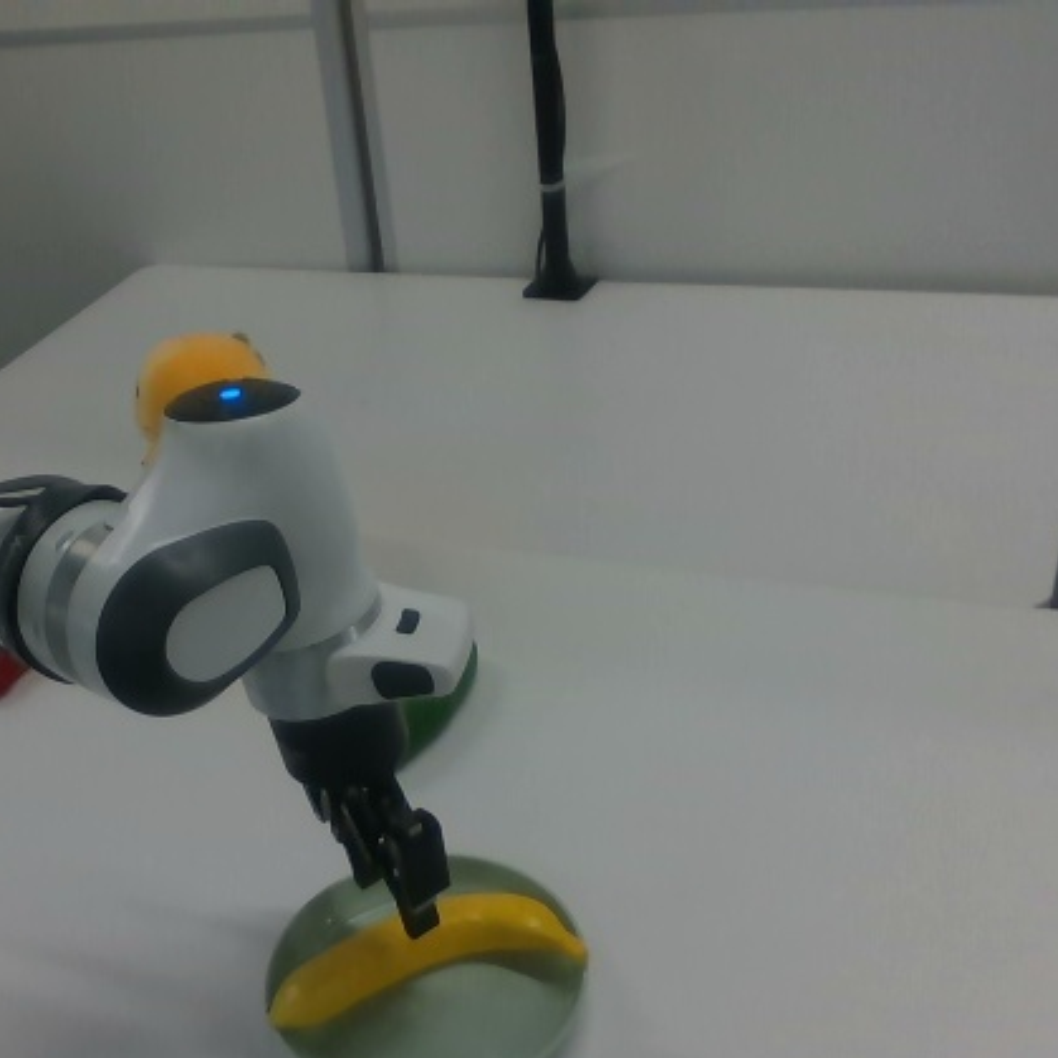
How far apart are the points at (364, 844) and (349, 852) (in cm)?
6.8
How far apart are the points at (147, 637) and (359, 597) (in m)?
0.14
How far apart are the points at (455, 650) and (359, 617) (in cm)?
5.3
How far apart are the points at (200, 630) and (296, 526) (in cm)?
7.8
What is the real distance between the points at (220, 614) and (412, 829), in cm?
19.4
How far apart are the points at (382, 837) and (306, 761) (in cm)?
7.3
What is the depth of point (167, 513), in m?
0.72
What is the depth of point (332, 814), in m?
0.91
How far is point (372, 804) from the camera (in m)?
0.85
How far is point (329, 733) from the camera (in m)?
0.83
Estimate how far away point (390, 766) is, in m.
0.85
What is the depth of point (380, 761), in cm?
84.5
